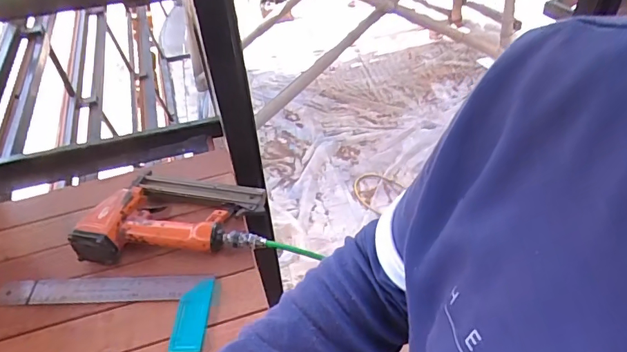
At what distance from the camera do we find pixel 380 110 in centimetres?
239.2

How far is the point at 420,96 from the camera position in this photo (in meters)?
2.507

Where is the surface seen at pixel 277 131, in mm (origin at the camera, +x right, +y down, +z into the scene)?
(-170, -212, 2178)

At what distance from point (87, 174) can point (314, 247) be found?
963 mm

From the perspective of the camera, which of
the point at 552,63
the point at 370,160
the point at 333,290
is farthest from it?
the point at 370,160

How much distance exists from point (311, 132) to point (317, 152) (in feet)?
0.544

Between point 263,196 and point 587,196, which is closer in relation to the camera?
point 587,196

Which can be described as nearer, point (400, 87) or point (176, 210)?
point (176, 210)

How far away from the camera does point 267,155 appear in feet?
6.688

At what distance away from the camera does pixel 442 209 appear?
267 mm

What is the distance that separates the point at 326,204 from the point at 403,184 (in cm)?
35.4

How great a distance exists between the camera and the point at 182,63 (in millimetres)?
2482

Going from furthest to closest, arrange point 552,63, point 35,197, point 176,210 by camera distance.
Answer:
point 35,197 > point 176,210 > point 552,63

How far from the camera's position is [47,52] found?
1268 mm

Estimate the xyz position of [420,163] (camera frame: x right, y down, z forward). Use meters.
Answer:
(0.481, -0.055, 2.059)

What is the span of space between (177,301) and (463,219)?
0.454 m

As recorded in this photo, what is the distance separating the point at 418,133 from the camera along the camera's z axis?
2.217 meters

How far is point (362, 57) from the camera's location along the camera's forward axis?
9.368ft

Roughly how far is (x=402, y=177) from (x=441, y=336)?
1731 millimetres

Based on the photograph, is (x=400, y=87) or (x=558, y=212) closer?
(x=558, y=212)

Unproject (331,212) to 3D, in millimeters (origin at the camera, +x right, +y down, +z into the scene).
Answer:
(69, 142, 1792)

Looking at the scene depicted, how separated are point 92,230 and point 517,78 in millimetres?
564

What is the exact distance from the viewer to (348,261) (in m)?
0.418
